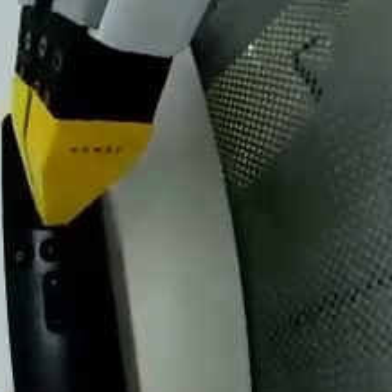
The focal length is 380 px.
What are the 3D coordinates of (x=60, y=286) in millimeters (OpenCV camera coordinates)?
(-44, 30, 118)

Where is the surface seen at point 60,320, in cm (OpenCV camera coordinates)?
(-4.3, 4.1, 11.4)

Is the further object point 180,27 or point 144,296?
point 144,296

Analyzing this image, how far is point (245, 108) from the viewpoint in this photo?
18.9 cm

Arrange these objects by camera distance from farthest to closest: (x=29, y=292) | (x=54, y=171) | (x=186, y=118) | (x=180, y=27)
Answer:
1. (x=186, y=118)
2. (x=29, y=292)
3. (x=54, y=171)
4. (x=180, y=27)

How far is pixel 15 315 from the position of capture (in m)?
0.113

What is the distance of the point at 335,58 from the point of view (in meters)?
0.148

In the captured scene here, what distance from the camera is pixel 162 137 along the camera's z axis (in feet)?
0.553

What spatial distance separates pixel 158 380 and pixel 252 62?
0.151 meters

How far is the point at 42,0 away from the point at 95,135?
40 mm

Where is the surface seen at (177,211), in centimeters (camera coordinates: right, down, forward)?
(-0.8, 0.6, 15.4)

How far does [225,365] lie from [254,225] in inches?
2.74

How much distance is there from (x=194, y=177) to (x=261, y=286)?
0.192 feet

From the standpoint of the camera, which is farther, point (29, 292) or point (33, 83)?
point (29, 292)

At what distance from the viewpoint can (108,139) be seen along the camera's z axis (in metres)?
0.088

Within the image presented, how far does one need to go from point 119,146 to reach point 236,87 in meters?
0.119

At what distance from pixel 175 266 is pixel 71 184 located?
63 millimetres

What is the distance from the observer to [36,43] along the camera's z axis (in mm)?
84

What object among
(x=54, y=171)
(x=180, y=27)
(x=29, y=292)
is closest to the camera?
(x=180, y=27)

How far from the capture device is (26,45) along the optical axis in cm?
9.2

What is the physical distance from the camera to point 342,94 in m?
0.146

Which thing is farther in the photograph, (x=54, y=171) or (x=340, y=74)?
(x=340, y=74)

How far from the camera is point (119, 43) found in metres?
0.066
